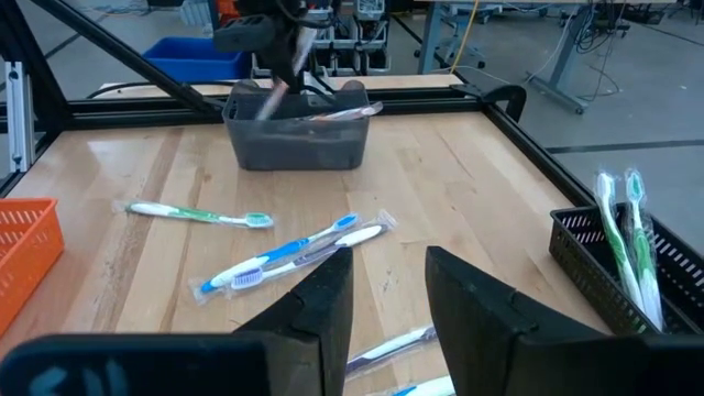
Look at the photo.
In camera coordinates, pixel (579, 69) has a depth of 3331 mm.
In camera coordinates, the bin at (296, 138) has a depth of 471 mm.
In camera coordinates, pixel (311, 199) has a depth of 459 mm.
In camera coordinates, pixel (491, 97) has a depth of 663 mm.
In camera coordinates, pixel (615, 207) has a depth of 383 mm.
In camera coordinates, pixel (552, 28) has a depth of 4455 mm.
